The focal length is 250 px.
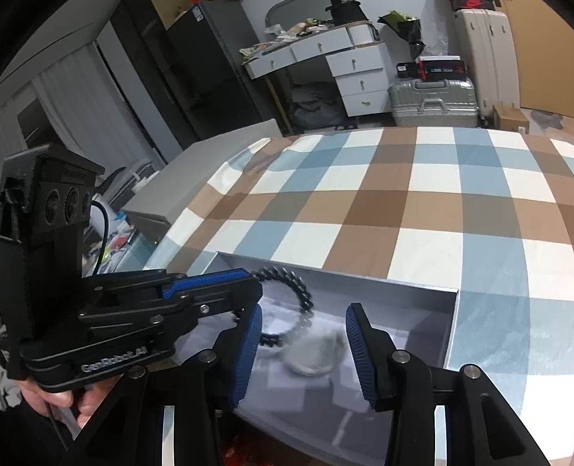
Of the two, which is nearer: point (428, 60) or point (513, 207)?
point (513, 207)

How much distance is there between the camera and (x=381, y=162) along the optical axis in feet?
1.05

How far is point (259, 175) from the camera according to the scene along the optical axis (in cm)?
44.1

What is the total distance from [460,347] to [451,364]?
14mm

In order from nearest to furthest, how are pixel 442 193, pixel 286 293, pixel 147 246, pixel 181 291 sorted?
1. pixel 181 291
2. pixel 286 293
3. pixel 442 193
4. pixel 147 246

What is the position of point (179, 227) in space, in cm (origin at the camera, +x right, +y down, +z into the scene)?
(-18.5, -1.1, 39.4)

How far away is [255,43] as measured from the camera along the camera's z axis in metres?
1.65

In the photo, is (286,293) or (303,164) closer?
(286,293)

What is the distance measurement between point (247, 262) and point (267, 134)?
438mm

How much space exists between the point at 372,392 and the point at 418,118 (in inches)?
52.59

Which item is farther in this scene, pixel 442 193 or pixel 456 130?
pixel 456 130

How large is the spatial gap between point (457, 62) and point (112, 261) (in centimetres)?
170.0

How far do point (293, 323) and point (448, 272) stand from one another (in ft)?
0.44

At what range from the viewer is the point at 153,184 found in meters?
0.64

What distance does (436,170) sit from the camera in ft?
0.86

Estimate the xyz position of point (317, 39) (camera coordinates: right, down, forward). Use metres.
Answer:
(0.161, -1.190, 1.150)

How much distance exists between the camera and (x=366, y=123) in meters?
1.51

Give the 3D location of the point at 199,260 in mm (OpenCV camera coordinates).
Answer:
(-122, 37, 327)

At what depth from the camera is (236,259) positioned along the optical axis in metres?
0.19

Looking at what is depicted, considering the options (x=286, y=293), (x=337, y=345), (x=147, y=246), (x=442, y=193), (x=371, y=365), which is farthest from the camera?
(x=147, y=246)

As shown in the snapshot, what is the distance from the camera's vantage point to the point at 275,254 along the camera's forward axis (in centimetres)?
27.1

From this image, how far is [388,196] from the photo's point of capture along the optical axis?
0.867 ft

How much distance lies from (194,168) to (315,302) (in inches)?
18.75
